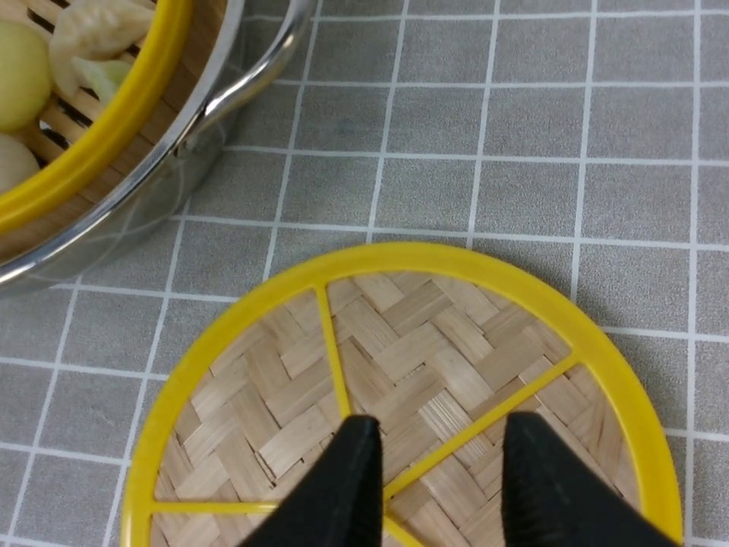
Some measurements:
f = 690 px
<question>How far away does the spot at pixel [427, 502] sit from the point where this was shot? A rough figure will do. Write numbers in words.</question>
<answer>Ten inches</answer>
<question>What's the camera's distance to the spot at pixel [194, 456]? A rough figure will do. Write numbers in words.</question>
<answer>Twelve inches</answer>
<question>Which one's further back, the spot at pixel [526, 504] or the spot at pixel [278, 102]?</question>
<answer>The spot at pixel [278, 102]</answer>
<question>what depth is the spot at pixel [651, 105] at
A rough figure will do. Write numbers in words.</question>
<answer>Twelve inches</answer>
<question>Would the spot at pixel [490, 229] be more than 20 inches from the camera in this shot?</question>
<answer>No</answer>
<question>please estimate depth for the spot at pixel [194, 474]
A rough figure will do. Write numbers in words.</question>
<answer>Twelve inches</answer>
